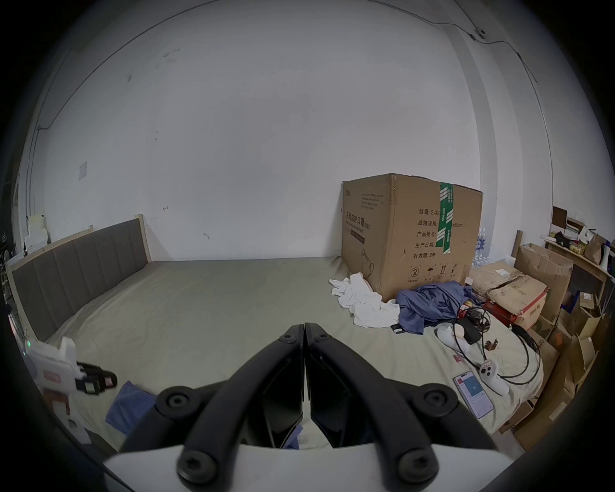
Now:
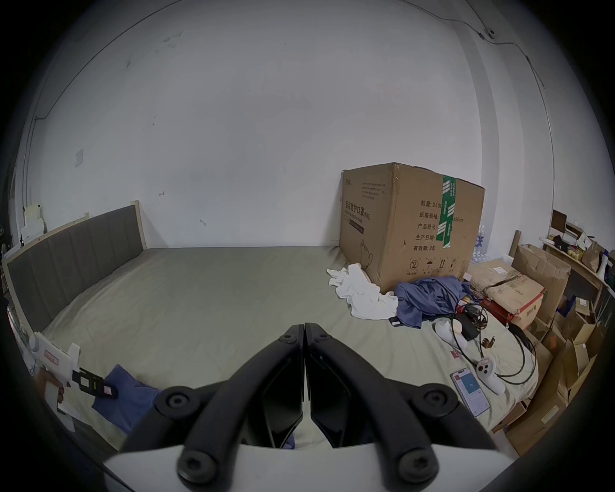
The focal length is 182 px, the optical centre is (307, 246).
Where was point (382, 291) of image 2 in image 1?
[384, 299]
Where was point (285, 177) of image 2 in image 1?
[286, 190]
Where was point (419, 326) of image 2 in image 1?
[421, 332]
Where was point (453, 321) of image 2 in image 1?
[455, 325]
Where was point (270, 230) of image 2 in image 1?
[273, 242]
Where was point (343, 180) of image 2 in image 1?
[343, 191]
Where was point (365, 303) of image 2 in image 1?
[367, 312]
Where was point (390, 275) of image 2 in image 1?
[391, 283]
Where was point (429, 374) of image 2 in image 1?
[430, 376]
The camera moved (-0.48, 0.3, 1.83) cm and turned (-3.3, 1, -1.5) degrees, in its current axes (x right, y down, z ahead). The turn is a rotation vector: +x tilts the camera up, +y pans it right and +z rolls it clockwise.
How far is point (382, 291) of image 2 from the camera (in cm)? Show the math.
Match in image 1: (384, 299)
Lens distortion: too large to triangulate
Depth ≈ 65.4 cm
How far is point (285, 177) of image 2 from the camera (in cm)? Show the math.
Match in image 1: (286, 190)
Lens distortion: small
With the camera's turn undone = (286, 190) rotated by (3.3, -1, 1.5) degrees = (284, 178)
Parallax in x = 284 − 285 = -1 px, too small to triangulate
Depth ≈ 106.1 cm
